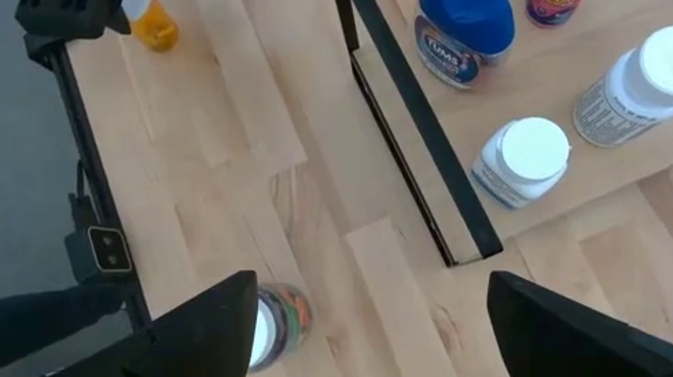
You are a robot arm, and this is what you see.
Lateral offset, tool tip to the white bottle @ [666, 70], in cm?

Around 17.8 cm to the right.

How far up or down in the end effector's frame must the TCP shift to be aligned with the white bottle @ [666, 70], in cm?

It's 4.3 cm up in the gripper's frame.

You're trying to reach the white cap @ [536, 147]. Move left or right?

Confirmed: right.

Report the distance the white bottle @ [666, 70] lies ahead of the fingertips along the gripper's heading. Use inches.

Estimated 6.7 in.

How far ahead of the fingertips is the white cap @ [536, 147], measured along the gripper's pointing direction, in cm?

About 16.9 cm.

